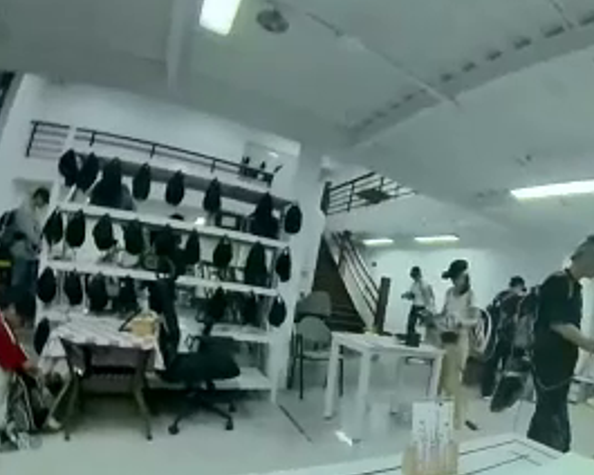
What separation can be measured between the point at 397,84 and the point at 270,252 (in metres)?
1.80

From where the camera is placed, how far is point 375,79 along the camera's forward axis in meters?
2.94

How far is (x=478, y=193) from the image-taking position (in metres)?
4.44

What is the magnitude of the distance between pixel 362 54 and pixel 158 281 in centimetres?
217.4

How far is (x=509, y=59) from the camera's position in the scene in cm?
196.8

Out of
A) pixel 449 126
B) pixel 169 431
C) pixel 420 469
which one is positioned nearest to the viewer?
pixel 420 469

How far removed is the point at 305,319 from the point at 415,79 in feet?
8.21

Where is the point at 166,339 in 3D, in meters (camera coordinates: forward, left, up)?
(2.488, 0.941, -0.654)

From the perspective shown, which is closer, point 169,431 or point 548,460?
point 548,460

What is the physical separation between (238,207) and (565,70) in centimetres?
274.7

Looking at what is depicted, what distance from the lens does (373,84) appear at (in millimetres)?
3014

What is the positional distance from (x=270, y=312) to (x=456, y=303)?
1617mm

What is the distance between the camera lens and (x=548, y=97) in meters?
2.19

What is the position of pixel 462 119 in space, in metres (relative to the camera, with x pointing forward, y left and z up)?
(3.004, -1.417, 1.181)

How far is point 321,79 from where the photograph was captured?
3206mm

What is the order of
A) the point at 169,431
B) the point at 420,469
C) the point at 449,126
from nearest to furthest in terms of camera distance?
the point at 420,469 < the point at 169,431 < the point at 449,126

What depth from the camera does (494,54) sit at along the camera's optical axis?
2090 millimetres

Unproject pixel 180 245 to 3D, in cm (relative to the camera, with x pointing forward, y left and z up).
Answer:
(295.8, 92.2, -3.8)

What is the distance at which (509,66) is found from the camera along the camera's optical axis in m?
1.96

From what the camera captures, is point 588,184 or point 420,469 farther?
point 588,184

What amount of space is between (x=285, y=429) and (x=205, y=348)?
84.9 centimetres

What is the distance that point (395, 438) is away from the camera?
7.568 feet

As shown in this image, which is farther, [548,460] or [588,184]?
[588,184]
